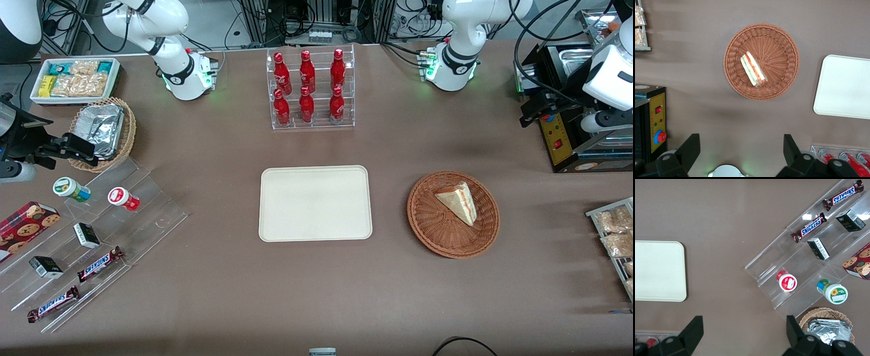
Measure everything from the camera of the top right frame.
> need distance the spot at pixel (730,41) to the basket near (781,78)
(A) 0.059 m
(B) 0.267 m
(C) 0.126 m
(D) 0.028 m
B
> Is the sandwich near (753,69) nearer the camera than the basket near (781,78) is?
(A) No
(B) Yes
B
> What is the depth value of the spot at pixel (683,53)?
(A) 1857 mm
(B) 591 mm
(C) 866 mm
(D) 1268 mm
B
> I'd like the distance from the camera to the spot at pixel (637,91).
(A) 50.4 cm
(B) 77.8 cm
A
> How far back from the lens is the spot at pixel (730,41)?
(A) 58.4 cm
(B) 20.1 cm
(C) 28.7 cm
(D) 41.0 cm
A
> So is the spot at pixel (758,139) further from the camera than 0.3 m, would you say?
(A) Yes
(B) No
A
